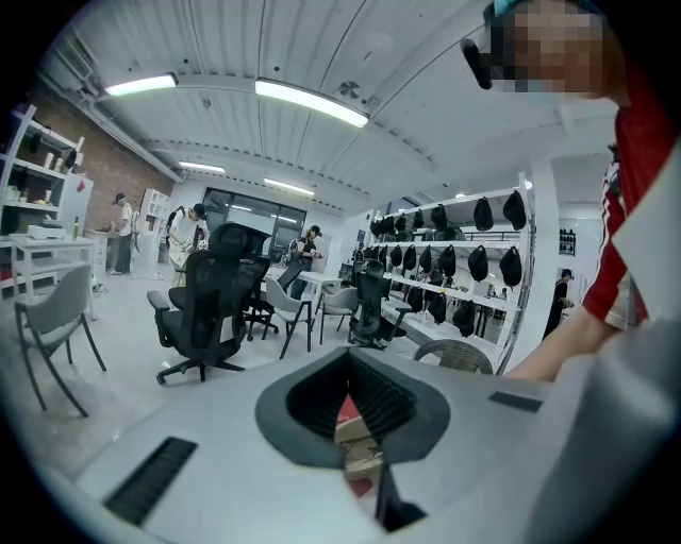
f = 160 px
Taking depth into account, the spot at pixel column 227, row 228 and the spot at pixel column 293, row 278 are 1.23m apart.
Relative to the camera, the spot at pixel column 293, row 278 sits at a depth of 1.82m.
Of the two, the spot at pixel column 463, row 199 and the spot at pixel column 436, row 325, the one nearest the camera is the spot at pixel column 463, row 199.
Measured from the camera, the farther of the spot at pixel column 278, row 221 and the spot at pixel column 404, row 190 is the spot at pixel column 278, row 221.
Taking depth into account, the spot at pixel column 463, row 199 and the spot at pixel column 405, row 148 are 1.25m apart.
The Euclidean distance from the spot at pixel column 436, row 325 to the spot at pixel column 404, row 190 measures 2.81m.
